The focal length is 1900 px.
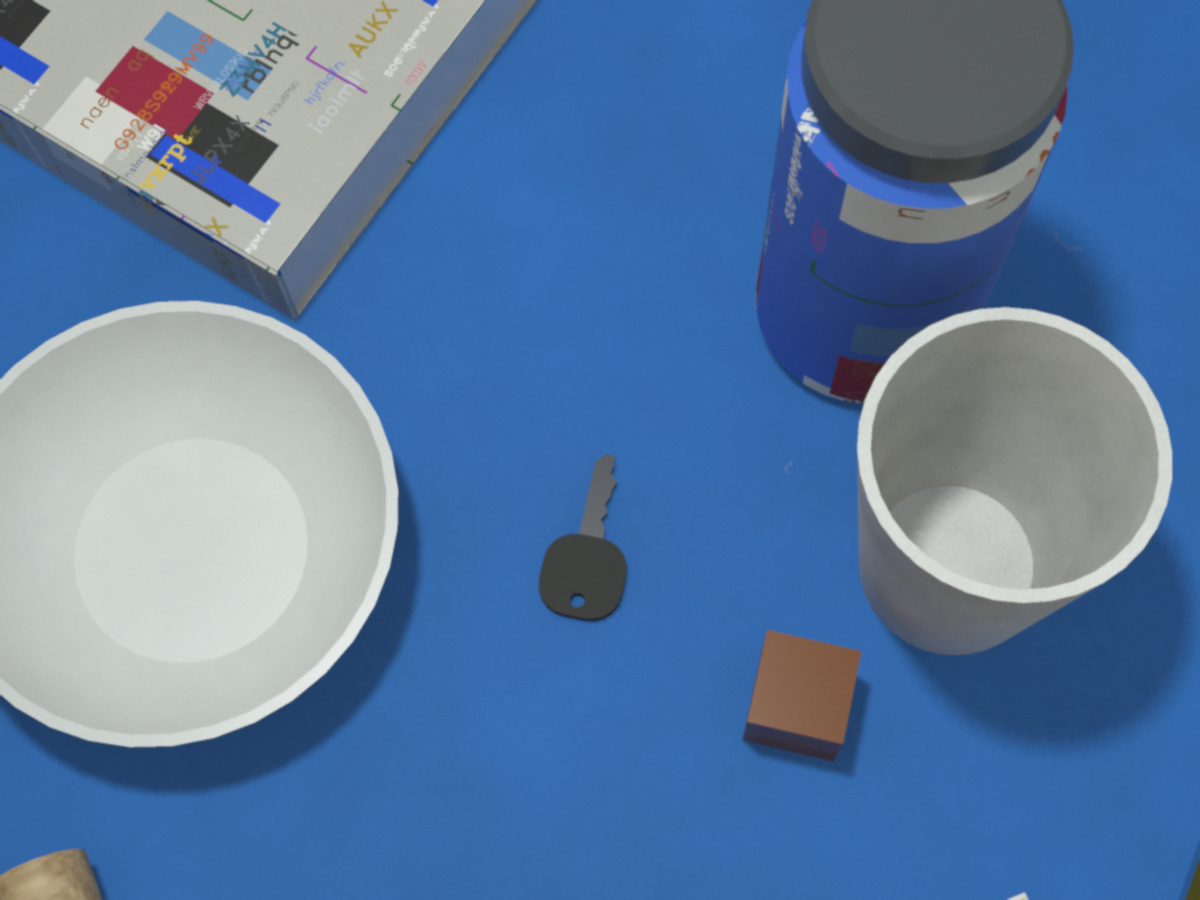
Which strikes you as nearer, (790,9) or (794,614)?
(794,614)

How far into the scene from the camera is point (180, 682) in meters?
0.50

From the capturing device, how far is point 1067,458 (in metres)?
0.48

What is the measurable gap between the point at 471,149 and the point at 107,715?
19.6 cm

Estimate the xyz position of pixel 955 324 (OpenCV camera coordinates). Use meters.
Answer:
(0.082, -0.029, 0.439)

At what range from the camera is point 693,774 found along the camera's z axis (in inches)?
19.64

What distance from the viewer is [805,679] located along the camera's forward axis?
482 millimetres

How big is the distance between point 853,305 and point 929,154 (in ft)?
0.25

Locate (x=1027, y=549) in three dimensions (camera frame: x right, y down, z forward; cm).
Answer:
(11.6, 2.7, 51.4)

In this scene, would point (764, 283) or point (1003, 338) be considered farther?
point (764, 283)

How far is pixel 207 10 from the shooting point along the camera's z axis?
1.779 ft

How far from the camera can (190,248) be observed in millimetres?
543

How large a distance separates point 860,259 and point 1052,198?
0.434 feet

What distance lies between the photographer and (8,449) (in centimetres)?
50.9

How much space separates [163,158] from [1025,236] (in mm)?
246

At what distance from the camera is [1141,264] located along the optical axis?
21.48 inches

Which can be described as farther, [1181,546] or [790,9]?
[790,9]

